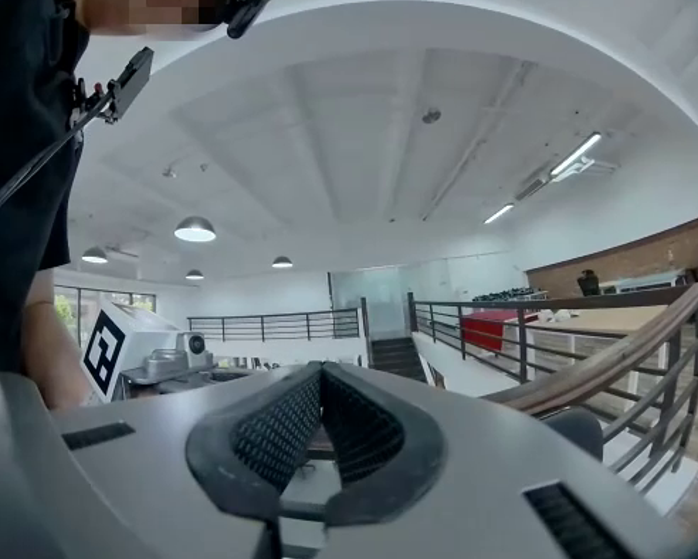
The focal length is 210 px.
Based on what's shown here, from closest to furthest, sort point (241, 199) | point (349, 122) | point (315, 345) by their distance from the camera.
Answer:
point (349, 122), point (241, 199), point (315, 345)

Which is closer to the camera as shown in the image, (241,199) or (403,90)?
(403,90)

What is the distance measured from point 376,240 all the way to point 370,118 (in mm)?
4158

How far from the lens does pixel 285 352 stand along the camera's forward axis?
6137mm

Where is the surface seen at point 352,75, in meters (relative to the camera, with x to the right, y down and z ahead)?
(0.108, -2.258, 1.796)

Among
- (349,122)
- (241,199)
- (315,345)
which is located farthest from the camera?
(315,345)

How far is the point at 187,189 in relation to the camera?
10.154 feet

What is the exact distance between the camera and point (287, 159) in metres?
3.078

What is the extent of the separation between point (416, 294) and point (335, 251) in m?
2.789

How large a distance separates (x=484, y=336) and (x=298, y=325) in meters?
5.155

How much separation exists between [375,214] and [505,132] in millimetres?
3739

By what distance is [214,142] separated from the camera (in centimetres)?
232.3

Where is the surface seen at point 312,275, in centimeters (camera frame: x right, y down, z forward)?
(-112.3, -10.2, 661.2)

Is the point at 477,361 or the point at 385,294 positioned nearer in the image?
the point at 477,361

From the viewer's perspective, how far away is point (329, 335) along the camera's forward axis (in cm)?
646.0

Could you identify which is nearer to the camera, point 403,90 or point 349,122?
point 403,90

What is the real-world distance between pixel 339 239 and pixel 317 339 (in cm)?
308.5

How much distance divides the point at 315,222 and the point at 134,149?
4501 millimetres

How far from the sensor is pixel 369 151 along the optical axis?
3.177m

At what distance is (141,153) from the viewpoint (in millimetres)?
1955

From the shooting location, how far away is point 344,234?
646.9 cm

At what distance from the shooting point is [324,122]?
245.7 cm

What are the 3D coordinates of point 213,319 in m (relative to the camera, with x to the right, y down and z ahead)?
(-4.582, 1.482, 6.460)
